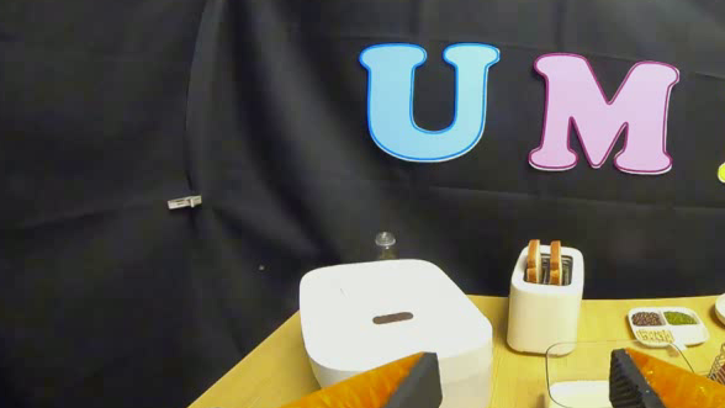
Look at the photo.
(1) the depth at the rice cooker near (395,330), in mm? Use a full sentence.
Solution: From where the picture was taken, the rice cooker near (395,330) is about 430 mm away.
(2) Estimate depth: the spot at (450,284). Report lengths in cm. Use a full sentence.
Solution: Measured from the camera, the spot at (450,284) is 57.6 cm away.
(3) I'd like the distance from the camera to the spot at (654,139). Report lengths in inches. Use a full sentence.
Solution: Relative to the camera, the spot at (654,139) sits at a depth of 27.1 in.
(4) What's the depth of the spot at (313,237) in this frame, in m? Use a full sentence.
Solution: In this image, the depth of the spot at (313,237) is roughly 1.024 m.
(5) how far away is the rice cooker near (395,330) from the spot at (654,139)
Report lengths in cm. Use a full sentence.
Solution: Taking depth into account, the spot at (654,139) and the rice cooker near (395,330) are 73.6 cm apart.
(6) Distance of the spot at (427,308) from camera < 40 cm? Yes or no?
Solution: no
